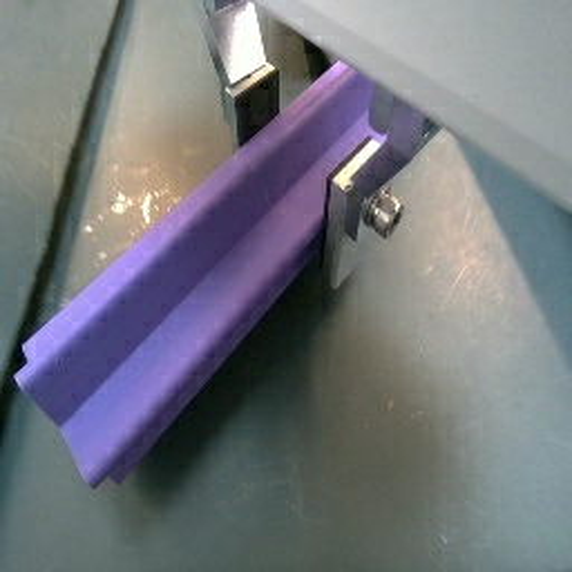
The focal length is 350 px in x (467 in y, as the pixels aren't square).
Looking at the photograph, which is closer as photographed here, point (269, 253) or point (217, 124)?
point (269, 253)

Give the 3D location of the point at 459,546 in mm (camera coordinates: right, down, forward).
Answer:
(55, 60, 107)

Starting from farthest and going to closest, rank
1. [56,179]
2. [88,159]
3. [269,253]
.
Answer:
[88,159]
[56,179]
[269,253]

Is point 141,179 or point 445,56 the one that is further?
point 141,179

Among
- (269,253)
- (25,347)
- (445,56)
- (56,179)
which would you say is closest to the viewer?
(445,56)

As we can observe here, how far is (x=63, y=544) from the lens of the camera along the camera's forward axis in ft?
0.368

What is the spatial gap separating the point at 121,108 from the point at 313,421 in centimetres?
18.7

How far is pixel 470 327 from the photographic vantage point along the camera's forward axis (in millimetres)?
139

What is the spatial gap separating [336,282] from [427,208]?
59mm

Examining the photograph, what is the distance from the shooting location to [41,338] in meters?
0.107

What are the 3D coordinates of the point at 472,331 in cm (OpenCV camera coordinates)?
(7.7, 1.4, 13.8)

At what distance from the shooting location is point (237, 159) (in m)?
0.139

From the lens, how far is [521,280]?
5.81 inches

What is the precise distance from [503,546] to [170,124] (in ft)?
0.702

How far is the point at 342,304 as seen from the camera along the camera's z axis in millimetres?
147

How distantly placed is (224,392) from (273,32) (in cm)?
20.4

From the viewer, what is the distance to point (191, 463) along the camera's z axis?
121 mm

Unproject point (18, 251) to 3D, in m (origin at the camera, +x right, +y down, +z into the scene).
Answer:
(-0.112, -0.011, 0.148)

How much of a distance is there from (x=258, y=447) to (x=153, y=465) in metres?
0.037

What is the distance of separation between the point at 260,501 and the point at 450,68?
105 millimetres

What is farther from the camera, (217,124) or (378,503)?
(217,124)

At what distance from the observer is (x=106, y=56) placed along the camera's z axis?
239 mm

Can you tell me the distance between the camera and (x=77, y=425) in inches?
4.34
